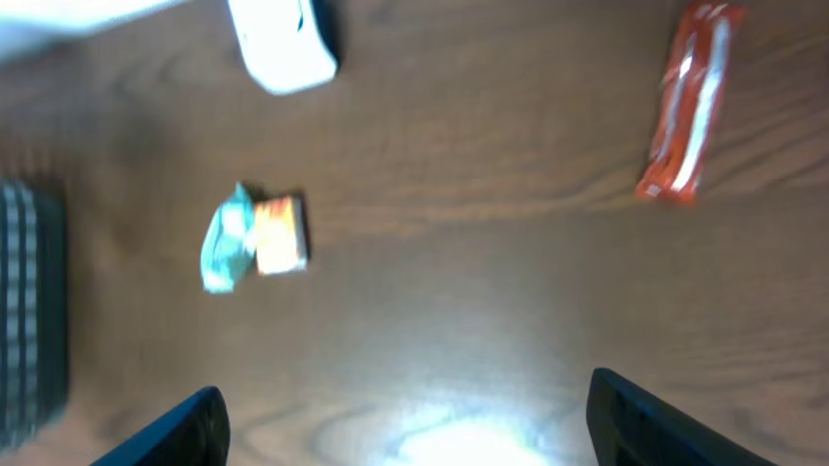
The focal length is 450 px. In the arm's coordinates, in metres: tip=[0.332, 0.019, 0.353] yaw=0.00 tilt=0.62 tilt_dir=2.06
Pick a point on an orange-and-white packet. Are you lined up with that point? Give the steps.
Orange-and-white packet: pixel (687, 89)
Spot straight below the gripper: (516, 325)
Offset right in the image ≈ 0.148 m
Offset up in the image ≈ 0.203 m
Image right, in the arm's axes = (cos(yaw), sin(yaw)) = (cos(0.00), sin(0.00)) = (1.000, 0.000)
Image up, in the arm's axes = (-sin(yaw), cos(yaw)) = (0.000, 1.000)
Move = offset right · image right + offset up · image up = 0.148 · (1.000, 0.000) + 0.203 · (0.000, 1.000) = (0.148, 0.203) m
New position = tip + move = (0.332, 0.019) + (0.148, 0.203) = (0.480, 0.222) m
Length of the move = √(0.148² + 0.203²) = 0.251 m
Lined up (within 0.02 m)? 0.251 ≥ 0.02, so no
